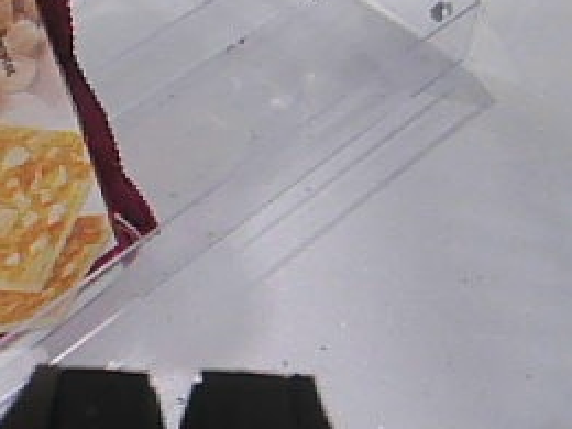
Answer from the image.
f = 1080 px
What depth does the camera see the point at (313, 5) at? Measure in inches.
Its depth is about 19.4 in.
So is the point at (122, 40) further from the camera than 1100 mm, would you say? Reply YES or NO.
NO
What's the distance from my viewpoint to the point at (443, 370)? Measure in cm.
37.5 cm from the camera.
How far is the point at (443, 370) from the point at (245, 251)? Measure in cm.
About 8.3 cm, straight-line.
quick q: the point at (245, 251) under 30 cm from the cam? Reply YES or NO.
NO
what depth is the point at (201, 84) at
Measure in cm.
Roughly 45.7 cm.
